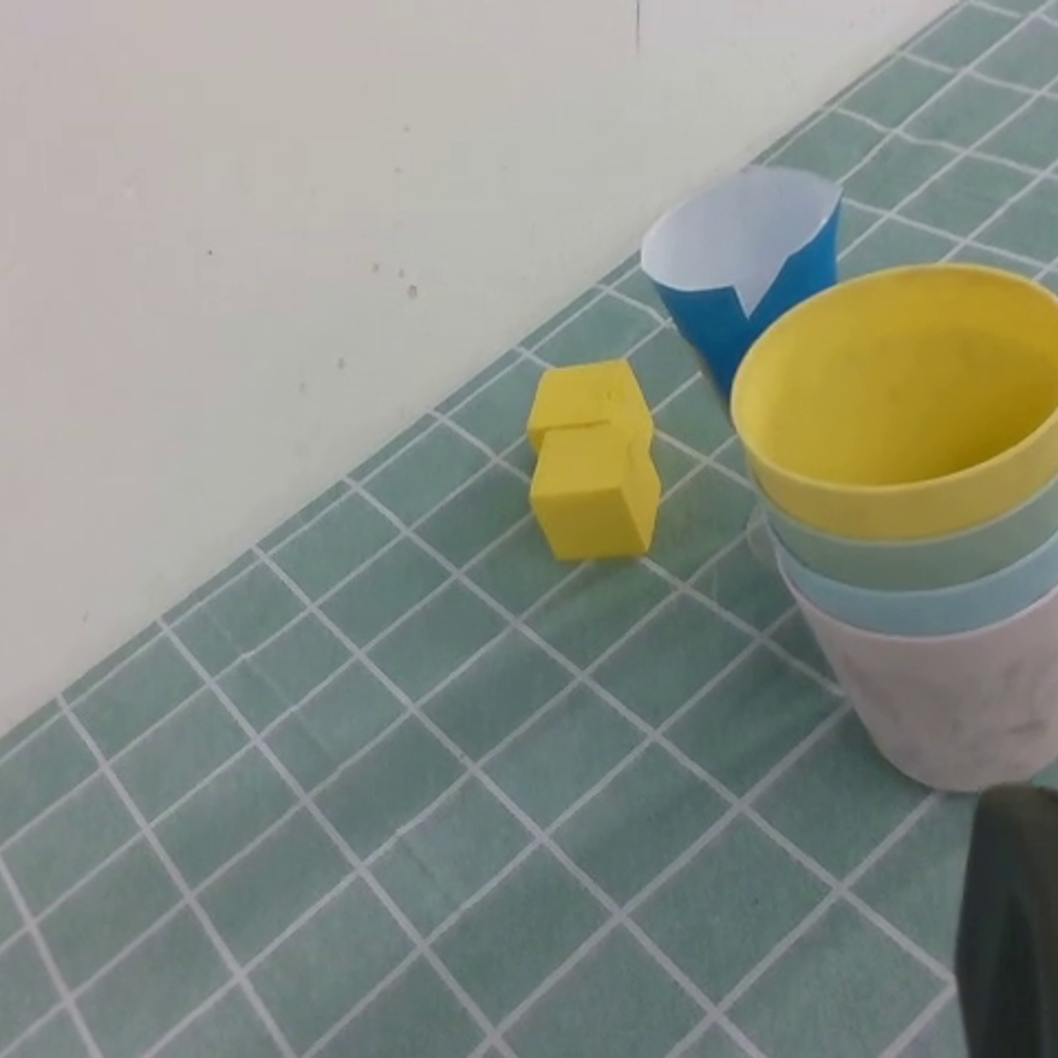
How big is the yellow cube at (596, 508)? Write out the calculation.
True size ≈ 4.9 cm
Opposite edges: (596, 426), (596, 556)
Size in pixels = 556 − 426 = 130 px
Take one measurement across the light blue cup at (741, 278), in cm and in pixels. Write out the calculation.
True size ≈ 5.4 cm
Opposite edges: (673, 321), (836, 221)
Size in pixels = √((836 − 673)² + (321 − 221)²) = 191 px
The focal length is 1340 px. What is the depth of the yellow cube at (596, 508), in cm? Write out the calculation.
Distance = focal length × true size / size in pixels = 1340 × 4.9 / 130 = 50.5 cm
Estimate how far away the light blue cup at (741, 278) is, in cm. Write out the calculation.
Distance = focal length × true size / size in pixels = 1340 × 5.4 / 191 = 37.9 cm
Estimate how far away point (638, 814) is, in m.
0.419
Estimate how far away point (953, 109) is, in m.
0.639
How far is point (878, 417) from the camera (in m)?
0.359
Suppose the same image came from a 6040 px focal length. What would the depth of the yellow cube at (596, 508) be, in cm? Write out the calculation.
Distance = focal length × true size / size in pixels = 6040 × 4.9 / 130 = 227.7 cm
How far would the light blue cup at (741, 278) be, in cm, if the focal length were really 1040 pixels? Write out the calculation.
Distance = focal length × true size / size in pixels = 1040 × 5.4 / 191 = 29.4 cm
